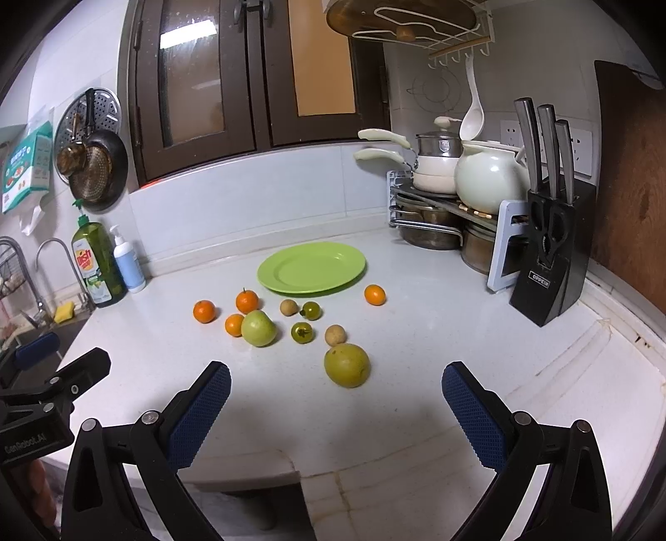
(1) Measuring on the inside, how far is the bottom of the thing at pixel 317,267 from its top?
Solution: Around 1.5 centimetres.
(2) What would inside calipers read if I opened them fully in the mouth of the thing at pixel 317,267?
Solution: Around 18.9 centimetres.
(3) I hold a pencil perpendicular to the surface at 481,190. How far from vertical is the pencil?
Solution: Around 82°.
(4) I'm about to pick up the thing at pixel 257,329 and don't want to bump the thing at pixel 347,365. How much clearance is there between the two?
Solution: Around 9.4 centimetres.
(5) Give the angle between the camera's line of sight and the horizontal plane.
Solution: Around 27°.
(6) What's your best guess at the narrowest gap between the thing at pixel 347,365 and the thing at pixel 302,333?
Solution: Around 6.8 centimetres.
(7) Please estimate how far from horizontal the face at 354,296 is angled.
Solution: Around 0°.
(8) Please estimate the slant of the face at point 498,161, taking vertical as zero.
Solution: Around 17°.
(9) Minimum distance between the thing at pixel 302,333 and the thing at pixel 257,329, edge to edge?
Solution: Around 2.3 centimetres.
